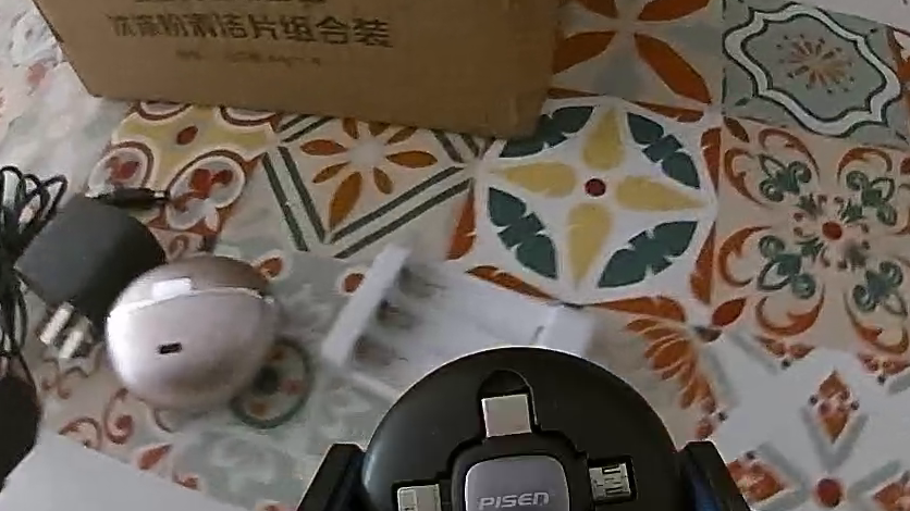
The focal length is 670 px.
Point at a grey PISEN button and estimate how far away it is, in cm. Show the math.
Position in the image: (526, 509)
Endpoints: (462, 504), (570, 496)
Apparent span = √((570 - 462)² + (504 - 496)²) = 108 px
True span ≈ 1.6 cm
Depth = focal length · true span / apparent span = 670 · 1.6 / 108 = 9.9 cm
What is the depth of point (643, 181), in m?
0.247
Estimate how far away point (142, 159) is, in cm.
26.5
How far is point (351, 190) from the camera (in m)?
0.249
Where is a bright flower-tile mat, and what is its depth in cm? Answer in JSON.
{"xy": [828, 204], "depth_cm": 24.0}
